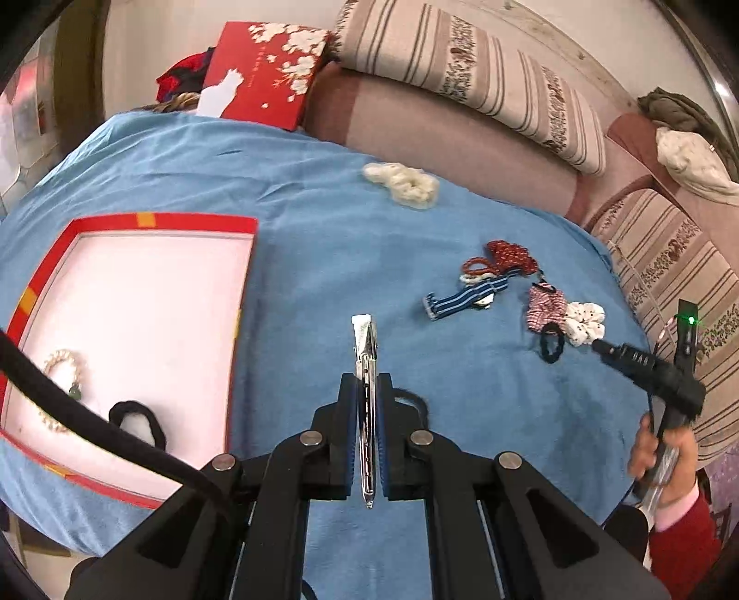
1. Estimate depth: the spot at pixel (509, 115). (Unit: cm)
44.0
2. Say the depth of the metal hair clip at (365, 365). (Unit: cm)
12.2
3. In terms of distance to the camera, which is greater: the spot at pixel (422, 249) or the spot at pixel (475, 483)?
spot at pixel (422, 249)
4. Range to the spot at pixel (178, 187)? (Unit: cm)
30.7
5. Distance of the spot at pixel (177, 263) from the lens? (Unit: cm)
23.3
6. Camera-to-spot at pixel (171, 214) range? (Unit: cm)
23.5
